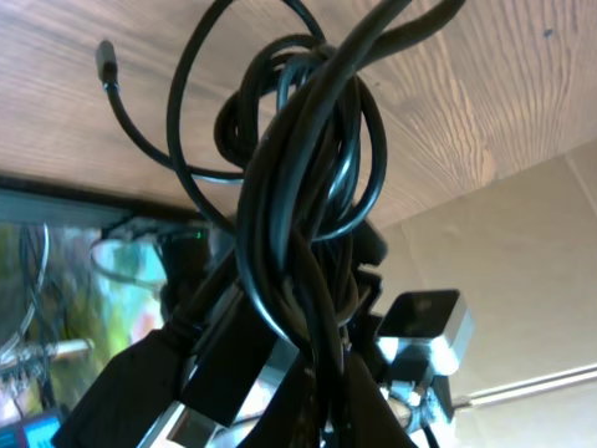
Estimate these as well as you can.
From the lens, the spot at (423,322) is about 21cm away.
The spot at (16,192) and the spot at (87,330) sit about 132cm from each other.
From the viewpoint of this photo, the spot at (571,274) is 76cm away.
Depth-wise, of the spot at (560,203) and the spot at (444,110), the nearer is the spot at (444,110).
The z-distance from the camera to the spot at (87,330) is 152cm.
